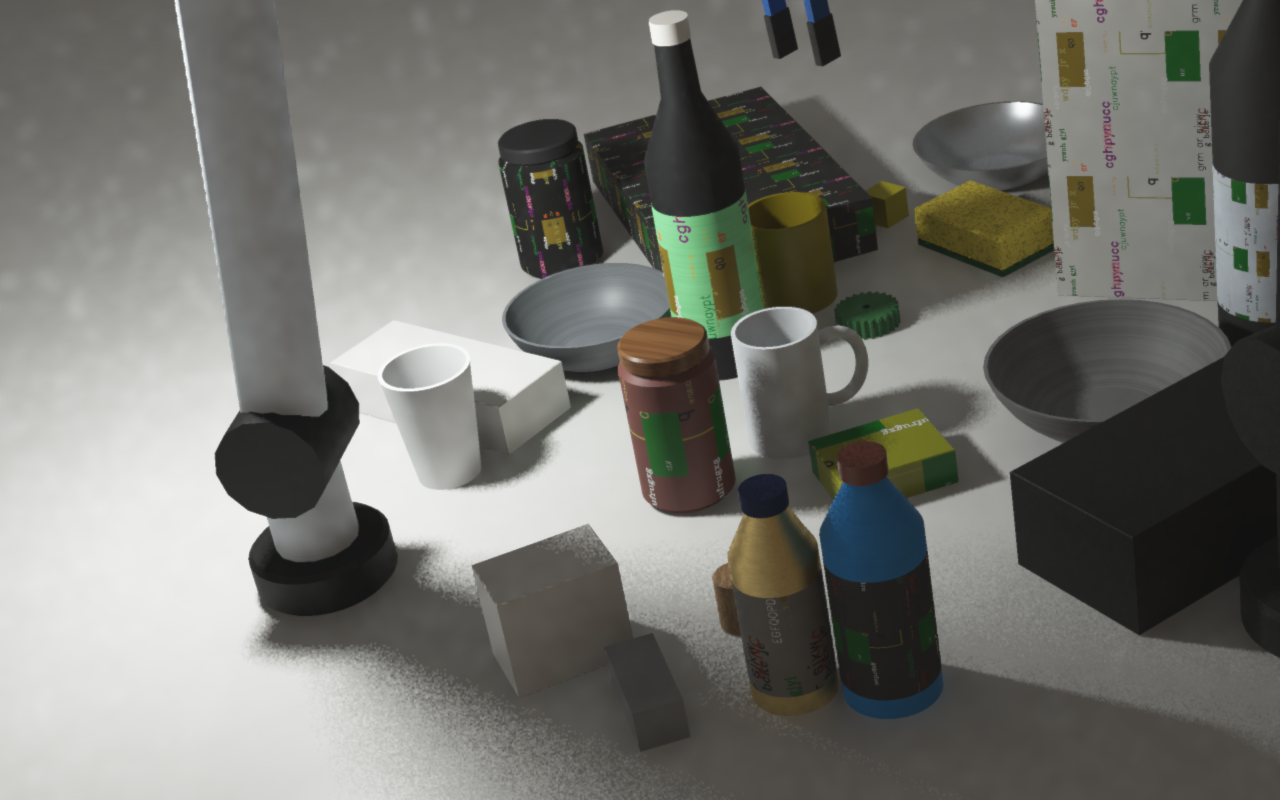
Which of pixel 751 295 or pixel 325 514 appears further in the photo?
pixel 751 295

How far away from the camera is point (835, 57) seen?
1.30 meters

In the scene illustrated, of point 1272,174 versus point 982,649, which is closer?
point 982,649

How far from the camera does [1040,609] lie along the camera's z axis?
4.644 ft

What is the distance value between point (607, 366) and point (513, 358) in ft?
0.27

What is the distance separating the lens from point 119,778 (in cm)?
142.4

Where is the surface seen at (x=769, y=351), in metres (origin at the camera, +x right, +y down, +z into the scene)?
(0.096, -0.036, 1.584)

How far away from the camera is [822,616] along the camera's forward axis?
1.34 m

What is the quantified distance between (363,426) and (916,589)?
632 mm

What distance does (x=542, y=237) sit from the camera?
1.94 meters

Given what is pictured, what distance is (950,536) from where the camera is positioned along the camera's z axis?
4.938 feet

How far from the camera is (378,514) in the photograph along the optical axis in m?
1.59

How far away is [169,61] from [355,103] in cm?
36.6

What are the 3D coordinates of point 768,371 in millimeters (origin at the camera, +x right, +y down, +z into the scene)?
(96, -21, 1593)

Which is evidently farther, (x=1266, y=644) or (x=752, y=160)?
(x=752, y=160)

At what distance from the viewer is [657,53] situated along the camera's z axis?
1.64 m

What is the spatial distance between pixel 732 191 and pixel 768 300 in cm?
16.9
